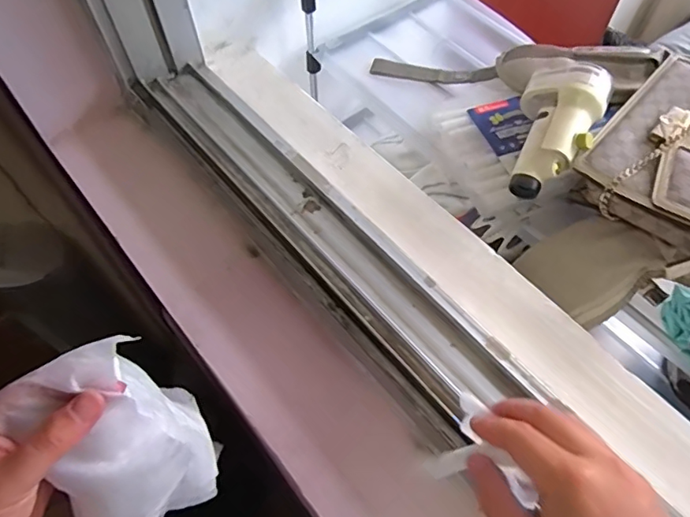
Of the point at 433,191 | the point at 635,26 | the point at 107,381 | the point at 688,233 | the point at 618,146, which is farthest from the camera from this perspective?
the point at 635,26

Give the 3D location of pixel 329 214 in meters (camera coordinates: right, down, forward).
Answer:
(-0.014, -0.042, 0.490)

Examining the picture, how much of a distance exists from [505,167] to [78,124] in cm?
49.4

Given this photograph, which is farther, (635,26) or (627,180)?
(635,26)

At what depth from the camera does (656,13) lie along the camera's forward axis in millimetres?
1461

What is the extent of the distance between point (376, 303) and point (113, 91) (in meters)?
0.401

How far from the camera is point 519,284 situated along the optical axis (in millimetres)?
484

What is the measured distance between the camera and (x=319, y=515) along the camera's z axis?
0.395 metres

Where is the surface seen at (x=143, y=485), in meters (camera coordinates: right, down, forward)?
(-0.116, 0.131, 0.315)

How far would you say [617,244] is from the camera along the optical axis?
0.503 m

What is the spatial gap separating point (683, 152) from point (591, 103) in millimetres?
100

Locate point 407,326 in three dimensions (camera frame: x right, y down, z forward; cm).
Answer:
(5.2, 5.5, 42.7)

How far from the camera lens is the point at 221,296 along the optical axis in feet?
1.700

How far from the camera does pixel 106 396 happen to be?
0.299 metres

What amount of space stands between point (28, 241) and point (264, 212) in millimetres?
575

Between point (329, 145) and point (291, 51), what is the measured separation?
8.99 inches

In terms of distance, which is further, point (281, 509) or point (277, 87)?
point (281, 509)

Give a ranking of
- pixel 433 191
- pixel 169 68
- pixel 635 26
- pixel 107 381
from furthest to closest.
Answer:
1. pixel 635 26
2. pixel 433 191
3. pixel 169 68
4. pixel 107 381

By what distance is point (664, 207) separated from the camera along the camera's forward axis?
1.501 feet

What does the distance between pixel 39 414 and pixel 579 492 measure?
11.14 inches

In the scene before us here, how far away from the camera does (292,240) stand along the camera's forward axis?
0.471m

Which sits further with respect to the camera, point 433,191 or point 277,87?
point 433,191

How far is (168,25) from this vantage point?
55.2 centimetres
